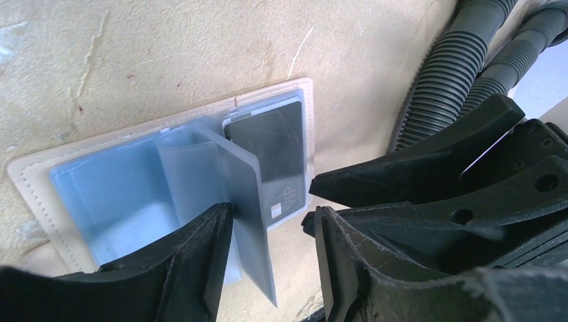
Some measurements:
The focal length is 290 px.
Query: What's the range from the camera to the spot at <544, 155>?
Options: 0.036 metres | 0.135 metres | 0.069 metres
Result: 0.135 metres
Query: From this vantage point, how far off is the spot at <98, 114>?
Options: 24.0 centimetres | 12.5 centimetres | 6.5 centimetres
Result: 12.5 centimetres
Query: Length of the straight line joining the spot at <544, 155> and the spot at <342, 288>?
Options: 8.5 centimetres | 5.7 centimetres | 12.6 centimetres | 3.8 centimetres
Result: 12.6 centimetres
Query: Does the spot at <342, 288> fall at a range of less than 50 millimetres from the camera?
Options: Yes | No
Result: No
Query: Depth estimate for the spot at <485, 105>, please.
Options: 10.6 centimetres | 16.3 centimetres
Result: 16.3 centimetres
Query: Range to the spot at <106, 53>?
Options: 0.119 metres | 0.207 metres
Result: 0.119 metres
